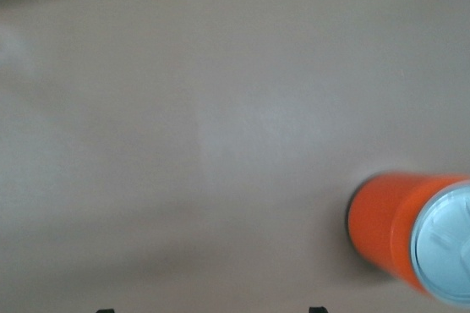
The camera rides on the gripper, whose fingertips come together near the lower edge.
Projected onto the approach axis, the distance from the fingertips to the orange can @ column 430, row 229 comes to 25.8 cm.
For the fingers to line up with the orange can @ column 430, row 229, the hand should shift 27.0 cm right.
